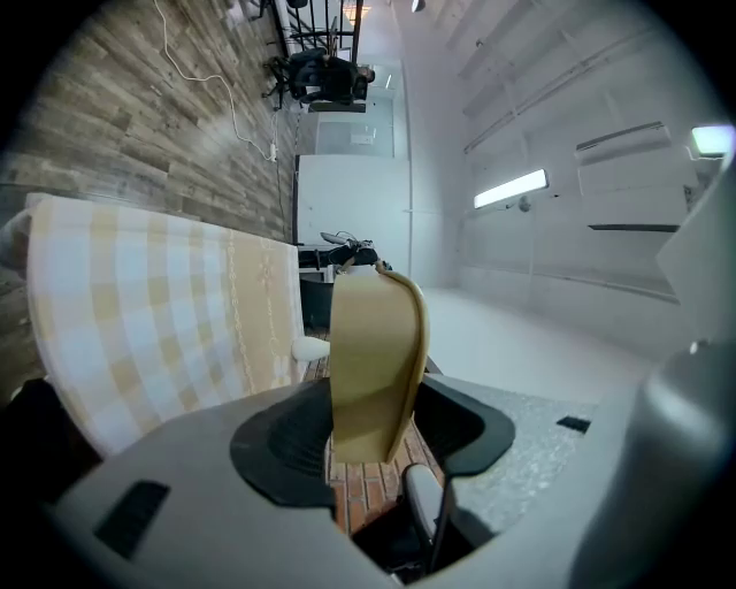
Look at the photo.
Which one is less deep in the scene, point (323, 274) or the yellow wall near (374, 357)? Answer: In the depth comparison of point (323, 274) and the yellow wall near (374, 357), the closer one is the yellow wall near (374, 357).
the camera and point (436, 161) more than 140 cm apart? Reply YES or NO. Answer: YES
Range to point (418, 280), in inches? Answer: The depth of point (418, 280) is 130.0 in.
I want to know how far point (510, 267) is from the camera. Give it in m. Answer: Point (510, 267) sits 2.133 m from the camera.
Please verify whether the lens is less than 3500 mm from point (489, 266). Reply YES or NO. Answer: YES
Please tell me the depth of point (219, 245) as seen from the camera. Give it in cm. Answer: The z-distance from the camera to point (219, 245) is 25.4 cm.
